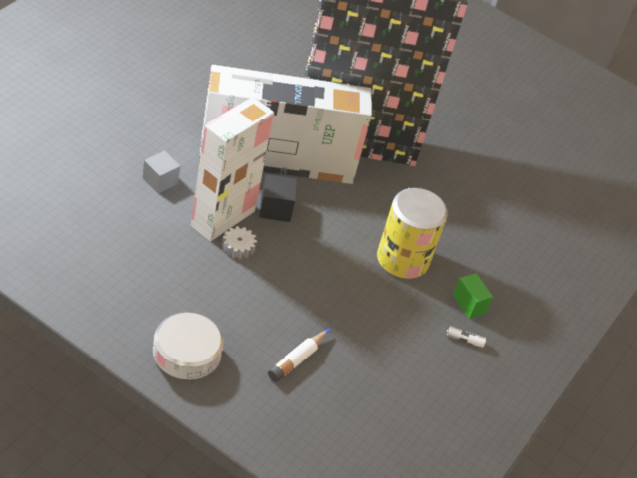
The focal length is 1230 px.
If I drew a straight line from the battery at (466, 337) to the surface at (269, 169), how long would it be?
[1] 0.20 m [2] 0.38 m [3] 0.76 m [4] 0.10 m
2
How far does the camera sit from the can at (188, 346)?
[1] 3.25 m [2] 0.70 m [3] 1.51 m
3
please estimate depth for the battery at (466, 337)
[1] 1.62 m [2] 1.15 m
1
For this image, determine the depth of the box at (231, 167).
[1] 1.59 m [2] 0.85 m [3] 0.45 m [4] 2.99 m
1
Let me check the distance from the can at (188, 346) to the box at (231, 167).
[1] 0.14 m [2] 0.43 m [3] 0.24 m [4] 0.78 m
3
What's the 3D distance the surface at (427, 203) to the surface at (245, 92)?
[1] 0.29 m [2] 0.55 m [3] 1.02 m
1
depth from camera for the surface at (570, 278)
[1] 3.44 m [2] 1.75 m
2
